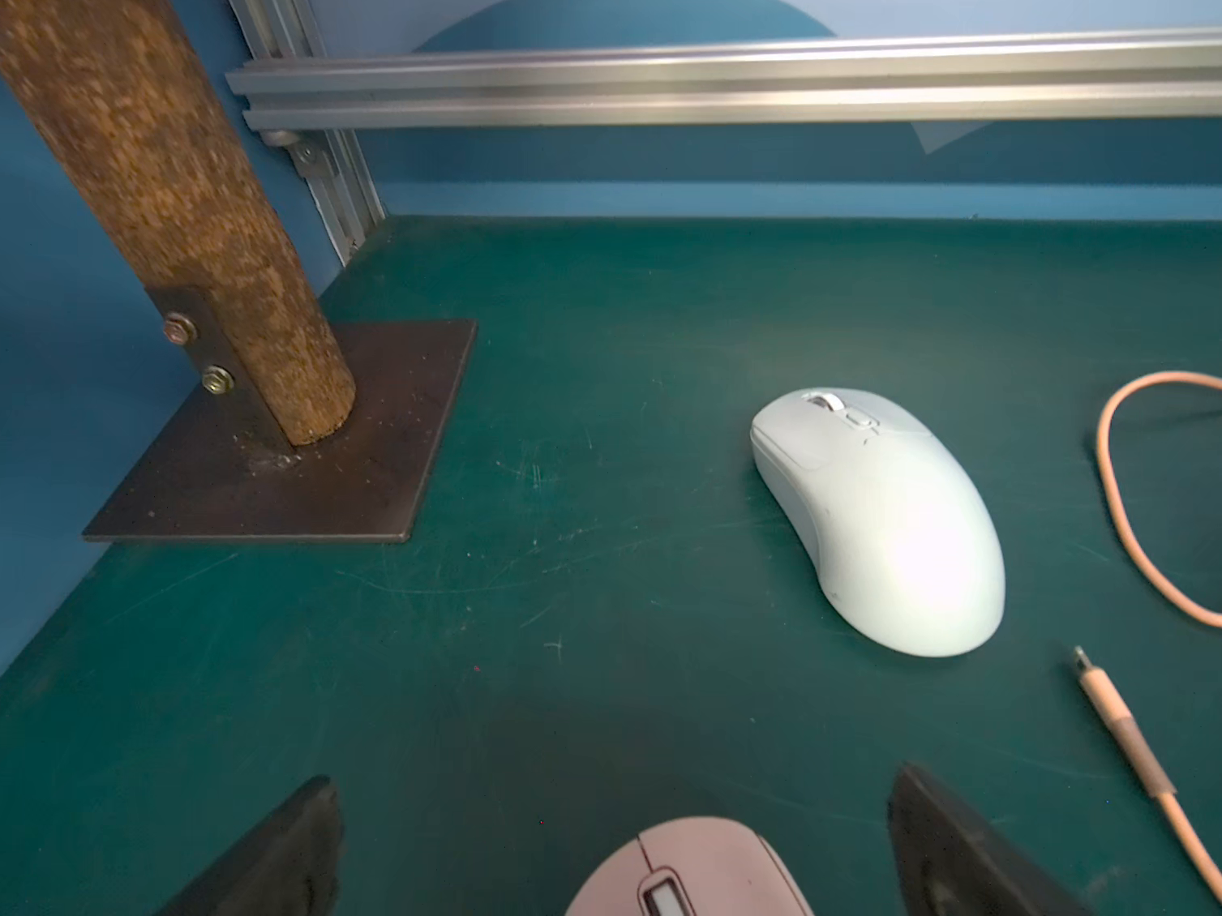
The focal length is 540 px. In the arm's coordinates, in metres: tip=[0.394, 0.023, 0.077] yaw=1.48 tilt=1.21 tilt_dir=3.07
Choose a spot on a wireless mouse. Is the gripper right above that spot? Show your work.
Wireless mouse: pixel (878, 498)
Spot straight below the gripper: (624, 859)
Gap right in the image ≈ 0.090 m
Gap up in the image ≈ 0.094 m
Image right, in the arm's axes = (cos(yaw), sin(yaw)) = (cos(1.48), sin(1.48)) = (0.091, 0.996)
Image up, in the arm's axes = (-sin(yaw), cos(yaw)) = (-0.996, 0.091)
Move = gap right × image right + gap up × image up = 0.090 × (0.091, 0.996) + 0.094 × (-0.996, 0.091) = (-0.085, 0.098) m
Target = tip + move = (0.394, 0.023) + (-0.085, 0.098) = (0.309, 0.121) m
Length of the move = √((-0.085)² + 0.098²) = 0.130 m
Lined up (within 0.02 m)? 0.130 ≥ 0.02, so no
